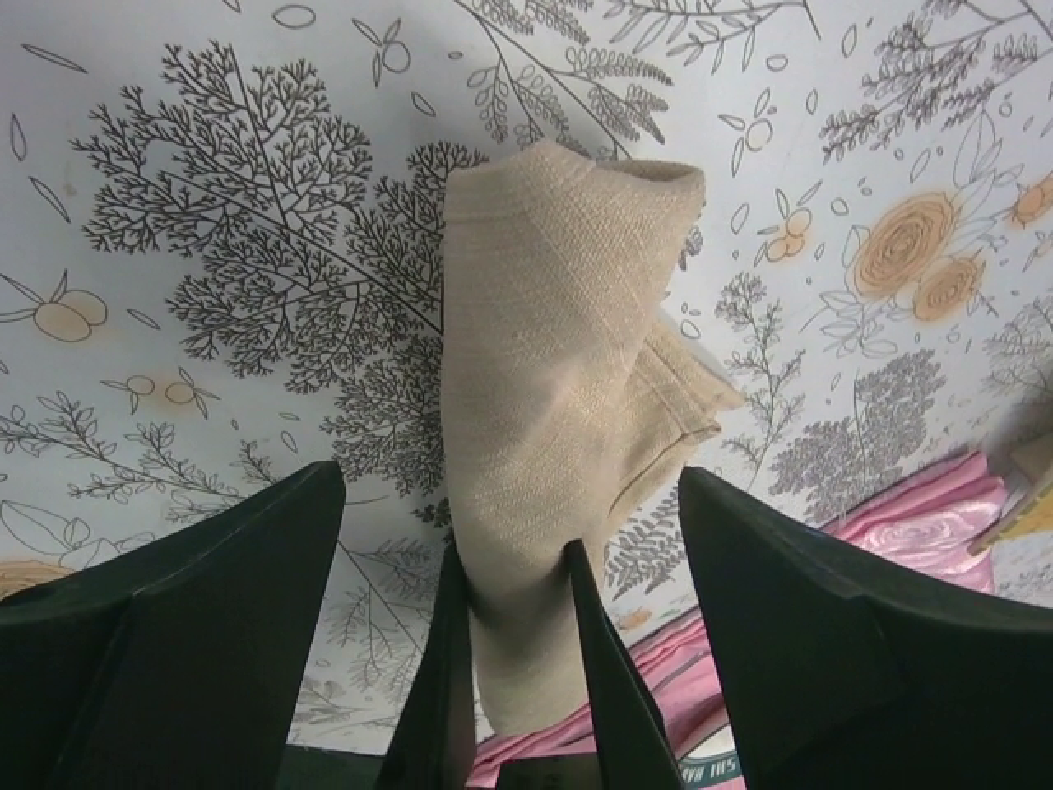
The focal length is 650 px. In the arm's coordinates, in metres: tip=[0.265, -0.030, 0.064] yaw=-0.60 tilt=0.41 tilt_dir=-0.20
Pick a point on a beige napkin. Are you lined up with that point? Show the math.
Beige napkin: pixel (579, 404)
Where the gripper would land: (477, 419)
Offset right in the image ≈ 0.028 m
Offset up in the image ≈ -0.002 m
Image right, in the arm's axes = (cos(yaw), sin(yaw)) = (cos(-0.60), sin(-0.60)) = (0.825, -0.565)
Image up, in the arm's axes = (-sin(yaw), cos(yaw)) = (0.565, 0.825)
Move = offset right · image right + offset up · image up = 0.028 · (0.825, -0.565) + (-0.002) · (0.565, 0.825) = (0.022, -0.017) m
New position = tip + move = (0.265, -0.030) + (0.022, -0.017) = (0.287, -0.047) m
Distance to move = √(0.022² + (-0.017)²) = 0.028 m
Lined up (within 0.02 m)? 0.028 ≥ 0.02, so no
